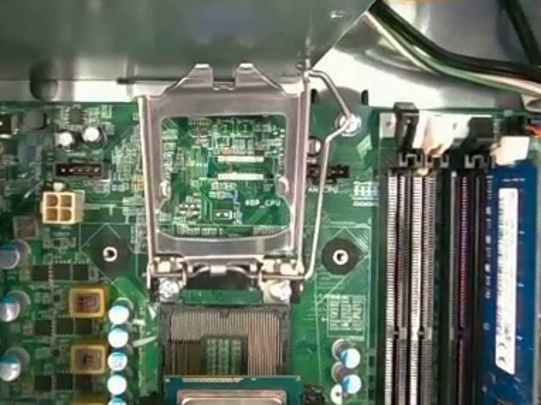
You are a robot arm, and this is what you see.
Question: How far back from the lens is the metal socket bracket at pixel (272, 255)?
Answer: Looks like 182mm.

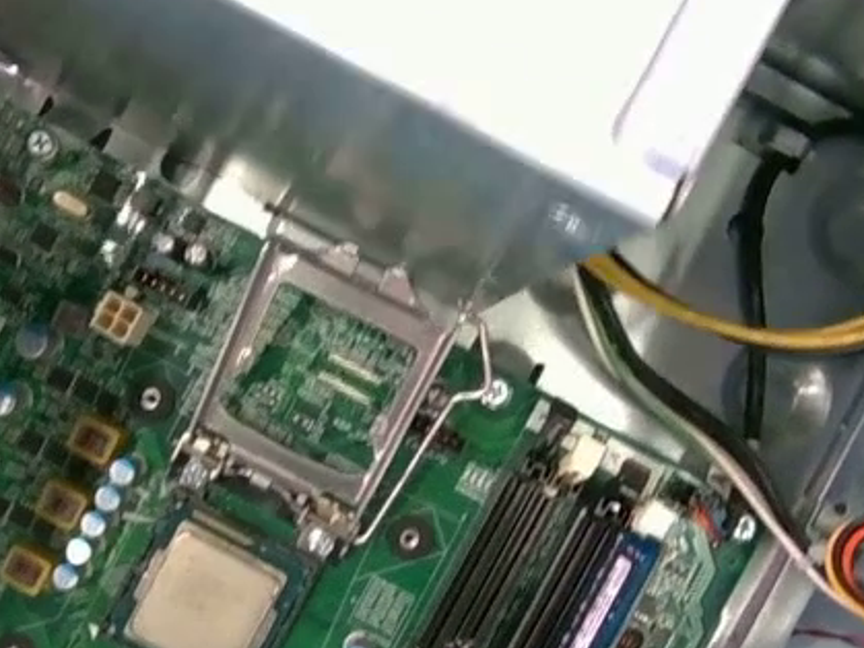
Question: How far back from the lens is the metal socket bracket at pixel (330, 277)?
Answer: Looks like 183mm.

